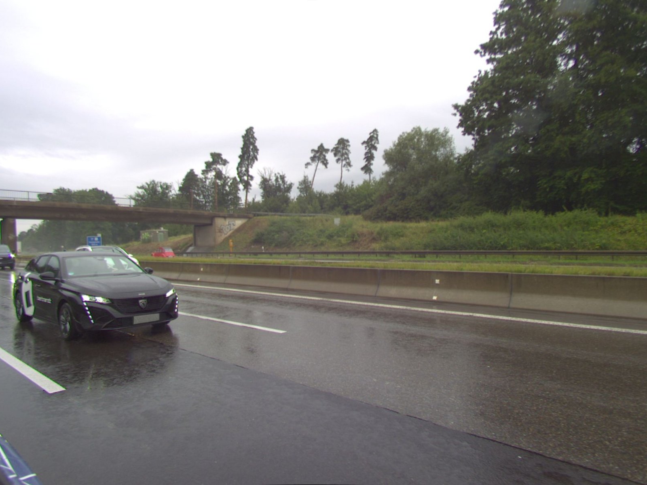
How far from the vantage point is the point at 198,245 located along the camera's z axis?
203 feet

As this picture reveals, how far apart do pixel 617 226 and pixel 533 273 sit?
89.7ft

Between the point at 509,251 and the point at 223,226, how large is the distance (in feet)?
136

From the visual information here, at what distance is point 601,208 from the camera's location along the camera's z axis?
119 ft

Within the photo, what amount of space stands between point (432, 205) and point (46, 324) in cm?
4539

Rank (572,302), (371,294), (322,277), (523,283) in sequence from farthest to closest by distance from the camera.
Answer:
(322,277)
(371,294)
(523,283)
(572,302)

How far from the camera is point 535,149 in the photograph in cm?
3829

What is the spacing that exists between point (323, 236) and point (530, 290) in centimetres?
3992

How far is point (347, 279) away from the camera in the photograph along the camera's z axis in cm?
1219

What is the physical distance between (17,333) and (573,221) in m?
35.5

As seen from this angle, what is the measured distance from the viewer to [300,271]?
44.0ft

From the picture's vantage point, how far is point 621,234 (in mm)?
29740

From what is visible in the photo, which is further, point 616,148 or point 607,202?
point 607,202

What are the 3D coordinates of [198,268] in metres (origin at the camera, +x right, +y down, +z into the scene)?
(-5.39, 1.10, 17.29)

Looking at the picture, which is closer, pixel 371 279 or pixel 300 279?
pixel 371 279

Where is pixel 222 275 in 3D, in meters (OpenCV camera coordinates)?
(-4.07, 1.27, 16.12)

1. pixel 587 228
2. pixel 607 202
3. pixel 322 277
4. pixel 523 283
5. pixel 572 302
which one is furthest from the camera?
pixel 607 202

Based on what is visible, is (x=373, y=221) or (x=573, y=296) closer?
(x=573, y=296)

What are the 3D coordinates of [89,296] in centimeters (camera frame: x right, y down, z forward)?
(-402, 90, 683)

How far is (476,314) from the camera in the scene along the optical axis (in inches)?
338

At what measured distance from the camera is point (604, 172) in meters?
34.9

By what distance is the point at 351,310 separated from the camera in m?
12.0

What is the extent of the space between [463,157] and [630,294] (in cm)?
4772
